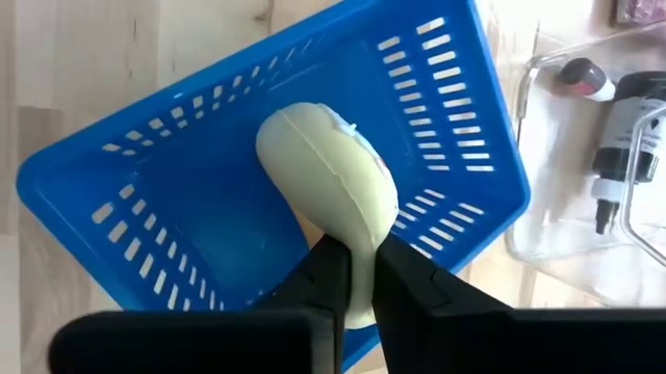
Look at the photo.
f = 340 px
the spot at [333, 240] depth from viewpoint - 9.0 cm
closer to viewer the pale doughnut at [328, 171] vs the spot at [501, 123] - The pale doughnut at [328, 171]
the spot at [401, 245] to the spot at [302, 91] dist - 10.1 cm
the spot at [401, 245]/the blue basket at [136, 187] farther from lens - The blue basket at [136, 187]
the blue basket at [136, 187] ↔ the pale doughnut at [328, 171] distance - 8.9 cm
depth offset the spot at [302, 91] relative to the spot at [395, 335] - 8.6 cm
